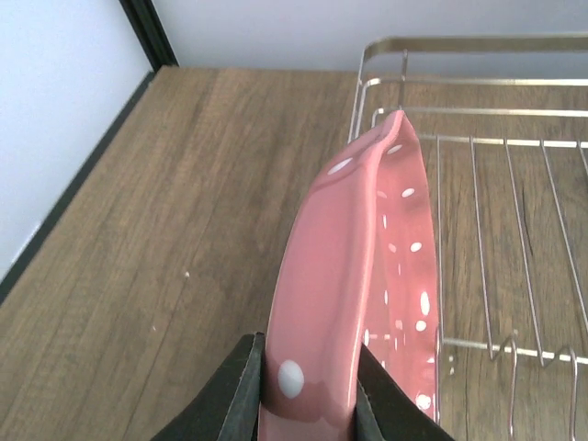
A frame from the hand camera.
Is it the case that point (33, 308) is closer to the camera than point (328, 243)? no
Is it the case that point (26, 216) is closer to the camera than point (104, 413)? no
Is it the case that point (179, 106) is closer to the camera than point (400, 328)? no
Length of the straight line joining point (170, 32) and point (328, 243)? about 57.1 centimetres
